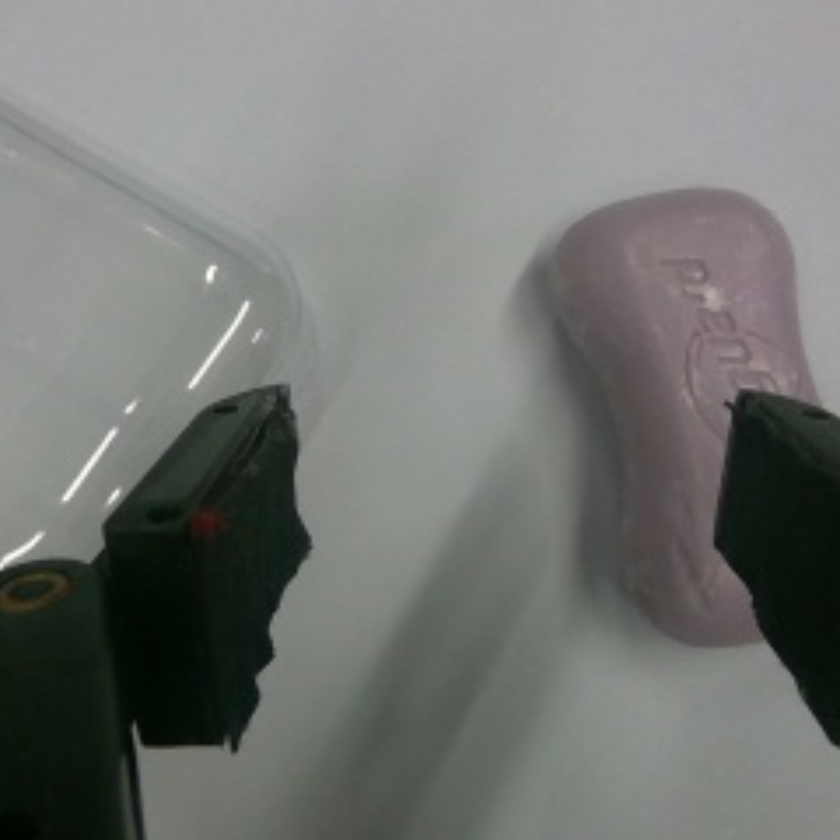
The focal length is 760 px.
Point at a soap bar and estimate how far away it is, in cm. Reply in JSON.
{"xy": [691, 404], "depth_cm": 14.2}
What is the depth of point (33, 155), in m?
0.19
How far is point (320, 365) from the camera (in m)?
0.17
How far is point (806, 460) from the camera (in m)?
0.08
